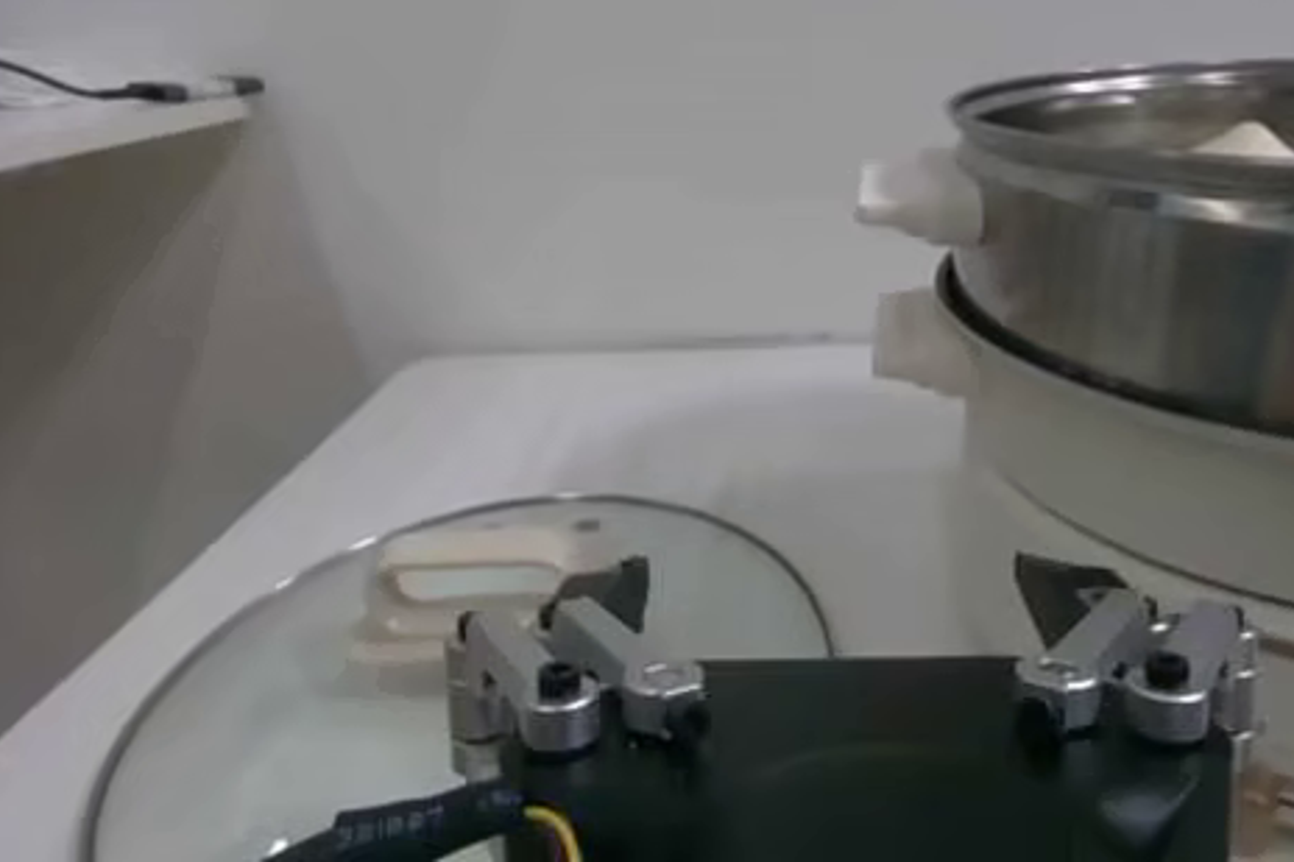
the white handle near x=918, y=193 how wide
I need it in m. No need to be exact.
0.04
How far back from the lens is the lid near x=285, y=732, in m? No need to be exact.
0.37
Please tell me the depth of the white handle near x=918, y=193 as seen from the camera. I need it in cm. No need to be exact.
33
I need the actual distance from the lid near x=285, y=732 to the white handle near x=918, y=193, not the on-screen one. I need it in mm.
328
